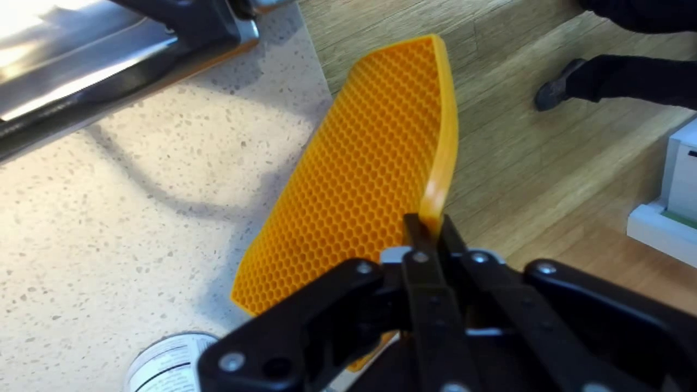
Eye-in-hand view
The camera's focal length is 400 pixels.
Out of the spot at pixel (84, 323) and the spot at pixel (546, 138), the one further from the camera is the spot at pixel (546, 138).
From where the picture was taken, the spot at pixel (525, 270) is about twelve centimetres away.
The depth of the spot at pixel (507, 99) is one hundred sixty-three centimetres.
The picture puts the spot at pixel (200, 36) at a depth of nineteen centimetres.
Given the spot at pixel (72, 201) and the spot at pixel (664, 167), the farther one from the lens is the spot at pixel (664, 167).
